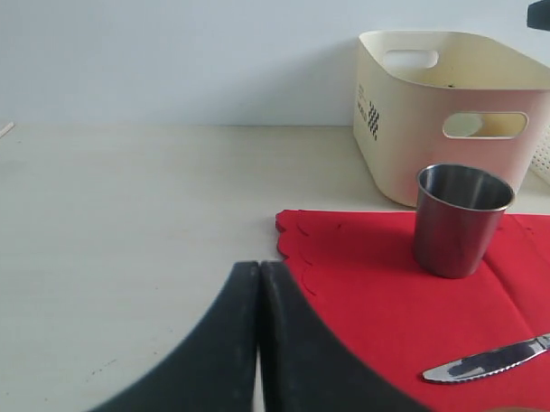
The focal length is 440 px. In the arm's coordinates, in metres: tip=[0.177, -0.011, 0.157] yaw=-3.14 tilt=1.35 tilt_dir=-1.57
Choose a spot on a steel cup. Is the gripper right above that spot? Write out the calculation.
Steel cup: at (460, 218)
Where the gripper would land: below the picture
Gap right in the picture: about 0.152 m
Gap up in the picture: about 0.188 m
Picture right, in the arm's axes = (cos(yaw), sin(yaw)) = (cos(-3.14), sin(-3.14)) = (-1.000, -0.002)
Picture up, in the arm's axes = (-sin(yaw), cos(yaw)) = (0.002, -1.000)
Move = gap right * picture right + gap up * picture up = 0.152 * (-1.000, -0.002) + 0.188 * (0.002, -1.000) = (-0.152, -0.188) m
Goal = tip + move = (0.177, -0.011) + (-0.152, -0.188) = (0.025, -0.199) m
Distance to move = sqrt((-0.152)^2 + (-0.188)^2) = 0.242 m
Lined up (within 0.02 m)? 0.242 >= 0.02, so no
